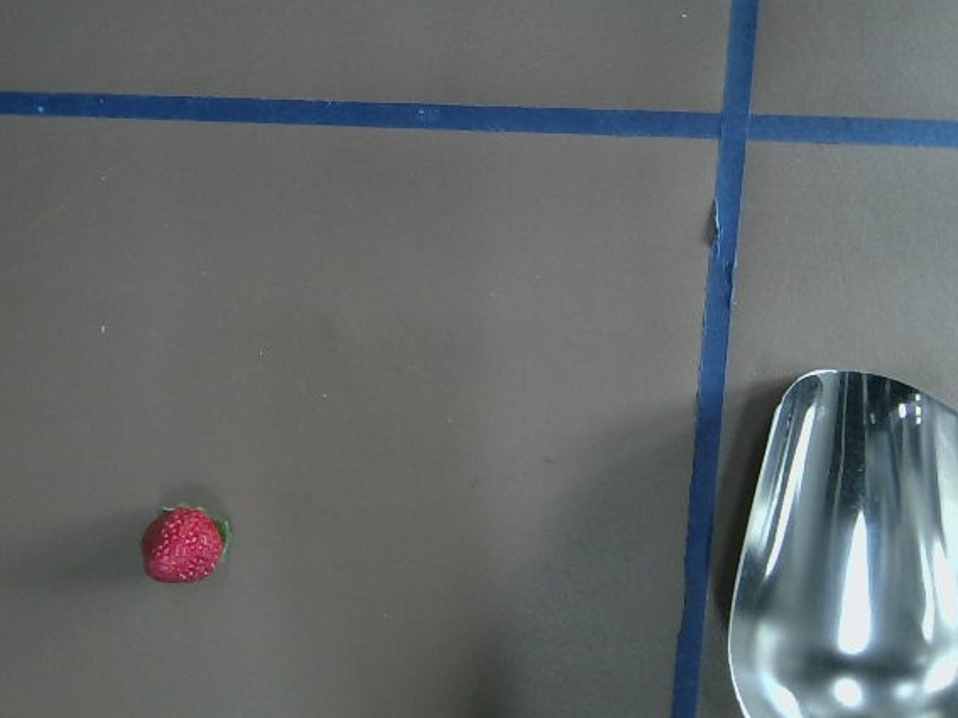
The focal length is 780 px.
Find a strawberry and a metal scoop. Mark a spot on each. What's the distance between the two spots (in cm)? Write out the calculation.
Strawberry: pixel (188, 546), depth ≈ 31.7 cm
Metal scoop: pixel (849, 566), depth ≈ 29.3 cm
Offset in the image plane ≈ 25.5 cm
Depth offset = 31.7 - 29.3 = 2.4 cm
Total distance = sqrt(offset in the image plane^2 + depth offset^2) = sqrt(25.5^2 + 2.4^2) = 25.6 cm
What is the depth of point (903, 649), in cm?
28.8
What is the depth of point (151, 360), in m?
0.34
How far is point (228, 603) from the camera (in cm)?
34.2
